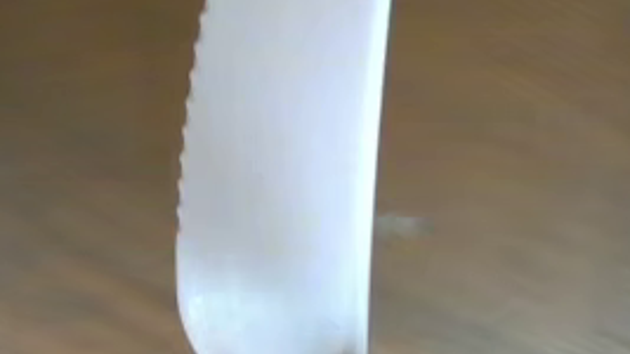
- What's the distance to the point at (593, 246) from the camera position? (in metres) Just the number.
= 0.184
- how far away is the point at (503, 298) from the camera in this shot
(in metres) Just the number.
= 0.186
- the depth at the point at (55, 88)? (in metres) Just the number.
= 0.169
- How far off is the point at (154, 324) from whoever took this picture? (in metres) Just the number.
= 0.183
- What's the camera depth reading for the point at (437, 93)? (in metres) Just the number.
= 0.173
